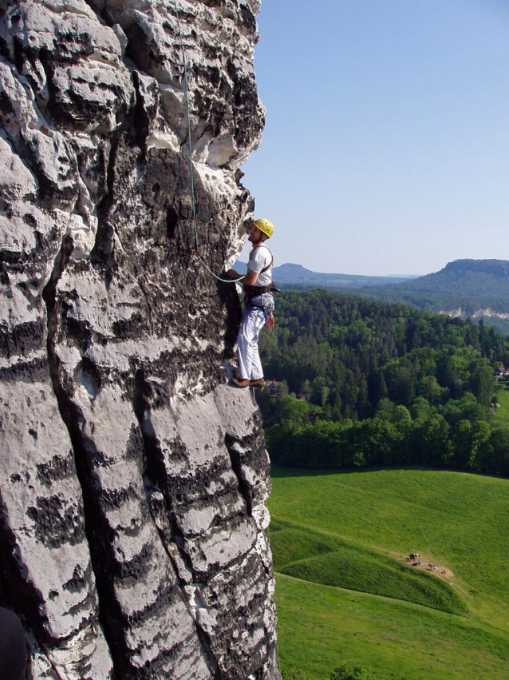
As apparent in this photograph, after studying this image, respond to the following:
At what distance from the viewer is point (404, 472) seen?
242ft

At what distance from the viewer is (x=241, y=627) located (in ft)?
29.1

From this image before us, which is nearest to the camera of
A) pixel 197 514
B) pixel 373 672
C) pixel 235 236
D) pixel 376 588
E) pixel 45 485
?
pixel 45 485

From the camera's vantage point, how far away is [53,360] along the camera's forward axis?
7.72 m

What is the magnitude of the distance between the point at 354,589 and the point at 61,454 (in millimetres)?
39829

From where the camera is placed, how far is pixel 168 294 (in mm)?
9023

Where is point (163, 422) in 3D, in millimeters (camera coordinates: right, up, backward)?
(-1287, -1157, -8594)

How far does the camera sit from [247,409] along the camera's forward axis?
9.96 m

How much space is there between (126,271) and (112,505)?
3.13 metres

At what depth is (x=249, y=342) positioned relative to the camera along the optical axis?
10.0 meters

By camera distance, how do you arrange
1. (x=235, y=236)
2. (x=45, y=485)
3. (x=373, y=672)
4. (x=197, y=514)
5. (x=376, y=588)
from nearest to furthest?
(x=45, y=485)
(x=197, y=514)
(x=235, y=236)
(x=373, y=672)
(x=376, y=588)

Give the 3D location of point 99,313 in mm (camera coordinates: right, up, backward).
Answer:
(-2054, 349, -8078)

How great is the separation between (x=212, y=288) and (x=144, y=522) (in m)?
3.74

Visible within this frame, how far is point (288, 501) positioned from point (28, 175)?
60.7 meters

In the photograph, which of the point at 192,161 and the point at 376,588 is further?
the point at 376,588

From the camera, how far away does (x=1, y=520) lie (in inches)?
271

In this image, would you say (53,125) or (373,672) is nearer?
(53,125)

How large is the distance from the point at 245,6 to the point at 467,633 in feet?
124

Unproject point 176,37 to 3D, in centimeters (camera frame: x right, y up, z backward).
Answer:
(-110, 427, -862)

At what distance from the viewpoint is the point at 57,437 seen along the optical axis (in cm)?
740

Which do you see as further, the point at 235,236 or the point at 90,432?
the point at 235,236

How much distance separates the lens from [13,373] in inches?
281

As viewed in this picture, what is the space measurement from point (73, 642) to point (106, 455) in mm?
2186
